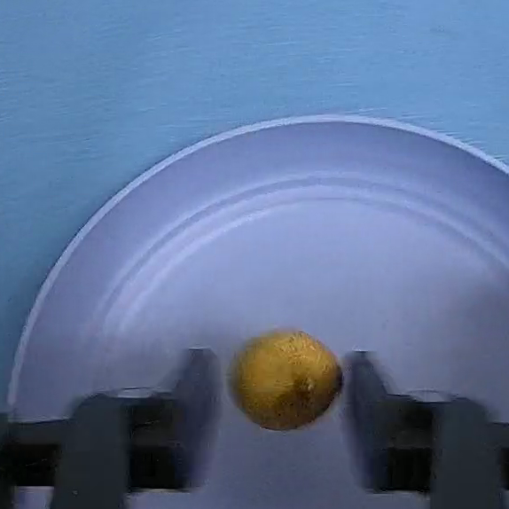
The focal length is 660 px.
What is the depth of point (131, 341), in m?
0.206
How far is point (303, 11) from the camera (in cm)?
27.7
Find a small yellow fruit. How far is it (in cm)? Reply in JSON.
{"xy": [285, 371], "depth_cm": 14.0}
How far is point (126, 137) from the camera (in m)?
0.248
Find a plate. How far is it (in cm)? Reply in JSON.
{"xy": [388, 239], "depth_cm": 22.3}
